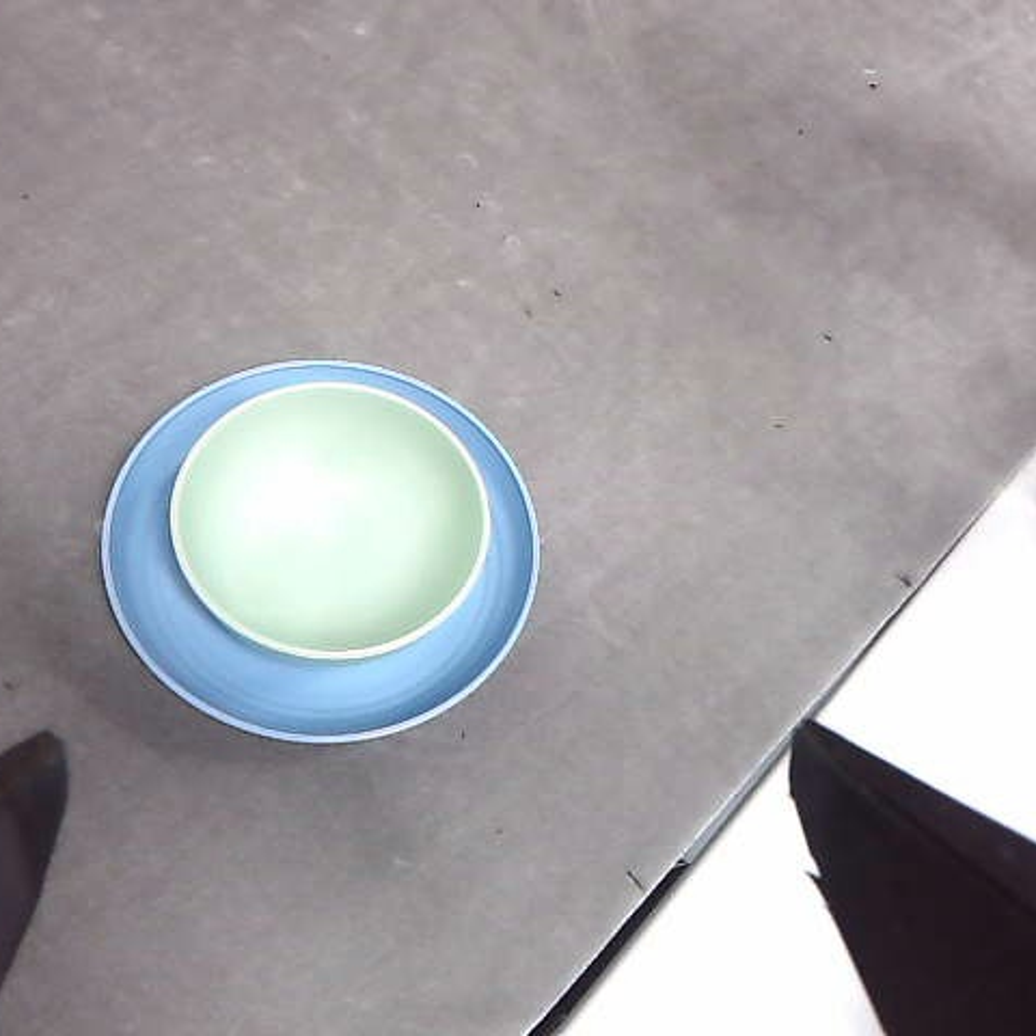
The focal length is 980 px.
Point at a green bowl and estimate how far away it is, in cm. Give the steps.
Position in the image: (326, 506)
Edge pixels: (171, 521), (488, 521)
Apparent size = 488 - 171 = 317 px
Real size ≈ 14.3 cm
Depth = focal length × real size / apparent size = 980 × 14.3 / 317 = 44.2 cm
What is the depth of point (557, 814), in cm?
42.9
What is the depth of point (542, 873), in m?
0.416
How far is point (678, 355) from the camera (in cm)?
56.8
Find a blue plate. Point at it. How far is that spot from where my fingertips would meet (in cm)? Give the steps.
Where the fingertips would meet: pixel (440, 754), depth ≈ 12.3 cm
Blue plate: pixel (266, 691), depth ≈ 42.4 cm
Forward = object depth - fingertip depth = 42.4 - 12.3 = 30.1 cm
Right of the fingertips ≈ -7.3 cm
Down from the fingertips ≈ 4.5 cm
Distance = √(forward² + right² + down²) = √(30.1² + (-7.3)² + 4.5²) = 31.3 cm
